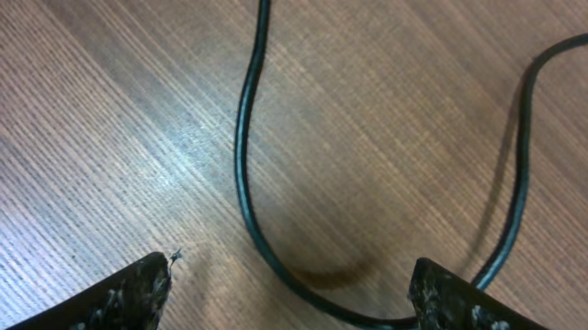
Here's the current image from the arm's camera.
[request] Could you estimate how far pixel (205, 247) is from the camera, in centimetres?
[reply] 13.9 cm
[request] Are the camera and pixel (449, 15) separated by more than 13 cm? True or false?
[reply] true
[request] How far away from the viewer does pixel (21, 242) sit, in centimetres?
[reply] 12.7 cm
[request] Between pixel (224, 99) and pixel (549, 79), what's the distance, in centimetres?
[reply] 19.6 cm
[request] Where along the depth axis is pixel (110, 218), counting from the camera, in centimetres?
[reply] 13.4 cm
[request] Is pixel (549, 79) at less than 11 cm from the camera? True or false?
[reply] false
